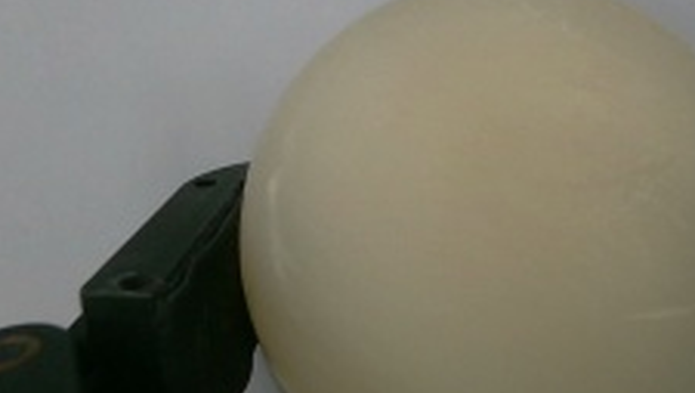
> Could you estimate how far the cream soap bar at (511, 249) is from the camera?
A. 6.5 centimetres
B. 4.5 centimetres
A
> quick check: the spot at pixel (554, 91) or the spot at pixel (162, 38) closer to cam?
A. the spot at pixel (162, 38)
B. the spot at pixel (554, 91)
B
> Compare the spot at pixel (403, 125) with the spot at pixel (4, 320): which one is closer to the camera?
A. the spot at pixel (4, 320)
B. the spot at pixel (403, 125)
B
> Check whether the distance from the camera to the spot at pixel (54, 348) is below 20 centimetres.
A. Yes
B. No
A
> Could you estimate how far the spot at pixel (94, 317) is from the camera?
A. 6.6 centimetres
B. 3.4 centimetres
A
